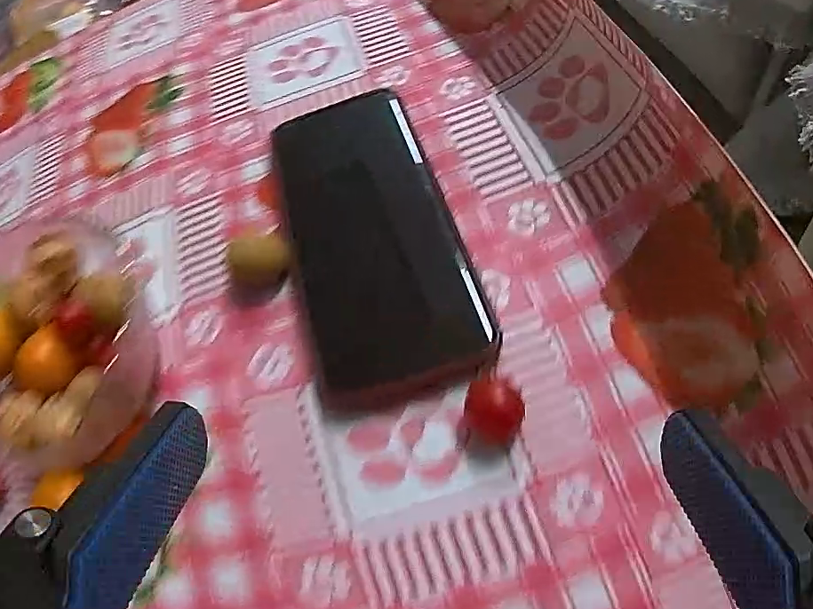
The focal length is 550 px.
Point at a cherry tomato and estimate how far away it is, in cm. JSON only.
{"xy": [491, 401], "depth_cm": 18.2}
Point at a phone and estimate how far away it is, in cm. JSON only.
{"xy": [392, 293], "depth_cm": 21.8}
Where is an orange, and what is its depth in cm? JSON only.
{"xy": [47, 365], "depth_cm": 19.1}
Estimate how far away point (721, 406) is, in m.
0.176
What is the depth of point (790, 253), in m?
0.155
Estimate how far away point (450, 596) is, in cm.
16.2
